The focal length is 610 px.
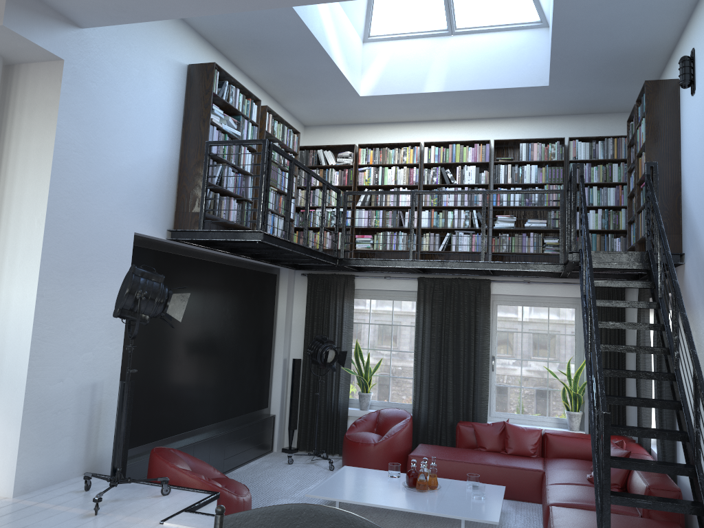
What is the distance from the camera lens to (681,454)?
210 inches

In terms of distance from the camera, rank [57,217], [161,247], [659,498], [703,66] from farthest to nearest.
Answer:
[161,247]
[703,66]
[57,217]
[659,498]

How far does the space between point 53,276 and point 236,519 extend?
12.1 ft

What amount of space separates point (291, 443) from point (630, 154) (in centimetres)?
548

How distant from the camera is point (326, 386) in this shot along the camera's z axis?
26.7ft

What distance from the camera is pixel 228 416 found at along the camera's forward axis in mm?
7013

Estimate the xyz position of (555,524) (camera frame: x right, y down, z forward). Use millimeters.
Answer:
(1533, 2152, 4596)

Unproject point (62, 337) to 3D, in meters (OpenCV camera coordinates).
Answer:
(-2.08, 0.70, 4.38)

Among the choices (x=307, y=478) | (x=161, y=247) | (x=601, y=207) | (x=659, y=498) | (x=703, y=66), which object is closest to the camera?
(x=659, y=498)

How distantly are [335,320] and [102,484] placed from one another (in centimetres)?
418

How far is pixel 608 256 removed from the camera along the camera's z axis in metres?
5.47

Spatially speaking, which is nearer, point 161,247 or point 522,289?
point 161,247

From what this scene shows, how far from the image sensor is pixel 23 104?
4.41 metres

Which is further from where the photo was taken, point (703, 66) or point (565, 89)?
point (565, 89)

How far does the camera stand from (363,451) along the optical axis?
699cm

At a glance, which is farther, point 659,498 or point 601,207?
point 601,207

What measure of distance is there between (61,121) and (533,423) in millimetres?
6213

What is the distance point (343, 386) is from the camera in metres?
8.03

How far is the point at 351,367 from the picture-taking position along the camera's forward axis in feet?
27.3

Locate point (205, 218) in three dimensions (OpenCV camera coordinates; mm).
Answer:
(-1445, -204, 6025)

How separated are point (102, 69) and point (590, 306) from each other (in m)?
4.13

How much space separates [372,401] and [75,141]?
5.21 meters

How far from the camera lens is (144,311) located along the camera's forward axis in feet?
13.6
